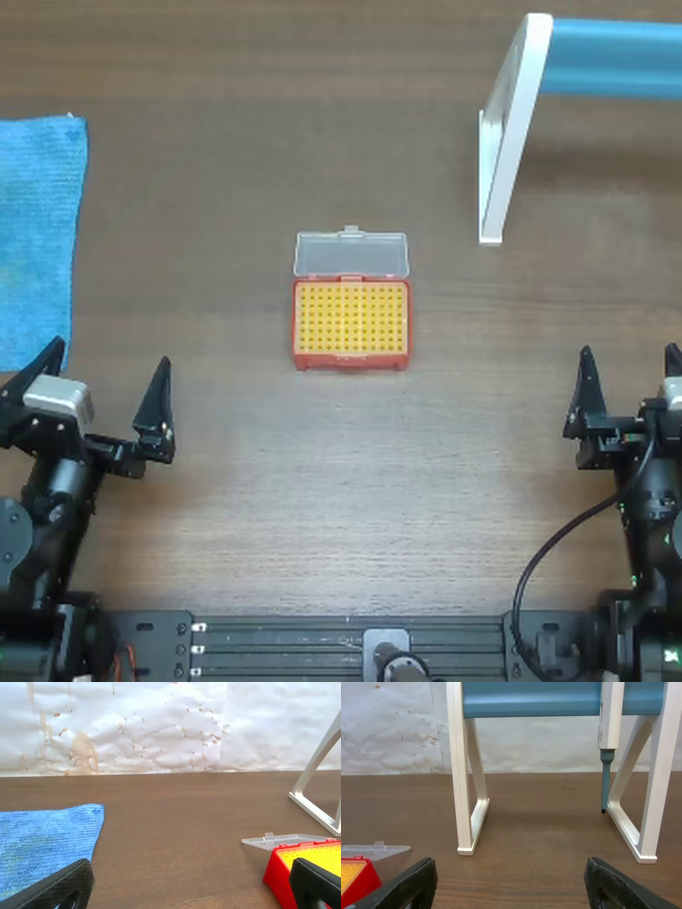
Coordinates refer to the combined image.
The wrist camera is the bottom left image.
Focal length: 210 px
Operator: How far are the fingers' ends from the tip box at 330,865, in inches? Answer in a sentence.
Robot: The tip box at 330,865 lies roughly 10.1 in from the fingertips.
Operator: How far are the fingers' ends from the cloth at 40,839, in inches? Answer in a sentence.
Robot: The cloth at 40,839 lies roughly 13.6 in from the fingertips.
